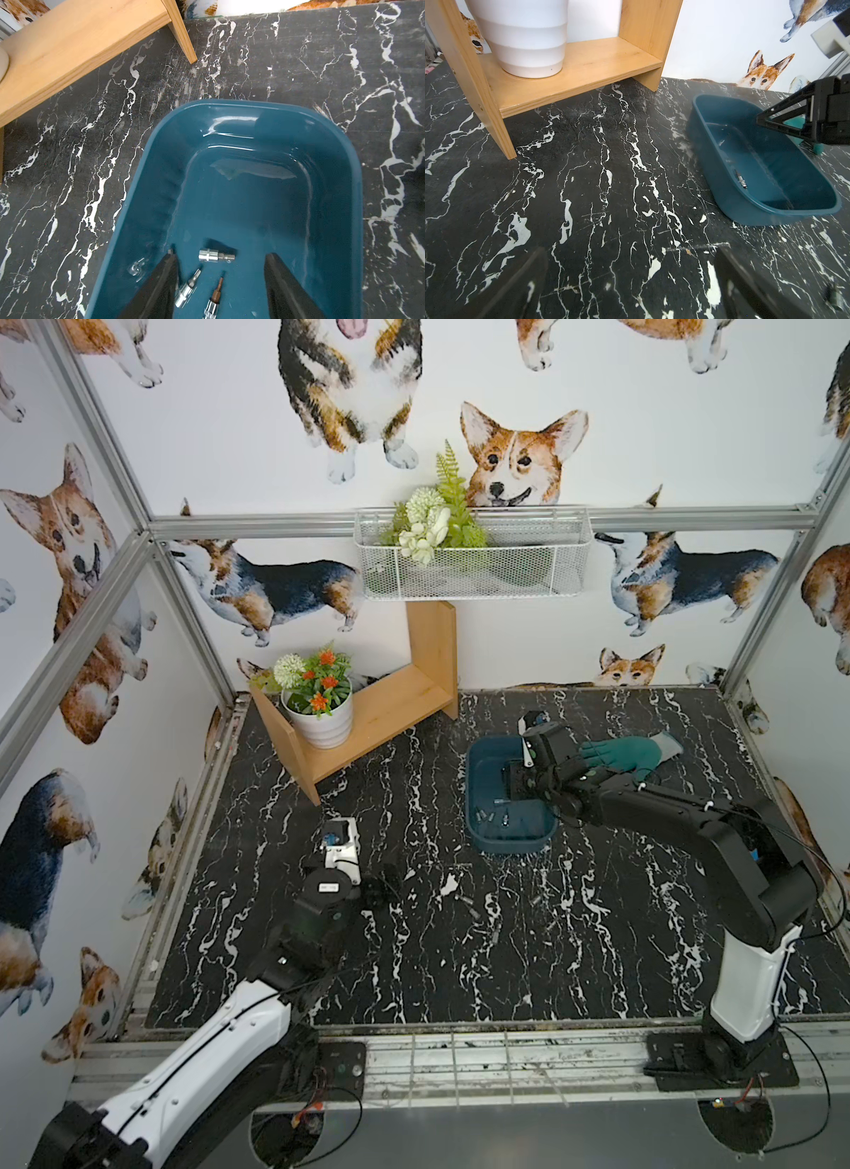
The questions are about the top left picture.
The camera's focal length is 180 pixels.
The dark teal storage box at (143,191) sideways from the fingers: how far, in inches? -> 2.8 inches left.
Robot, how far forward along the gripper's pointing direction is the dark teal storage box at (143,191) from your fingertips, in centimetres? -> ~7.0 centimetres.
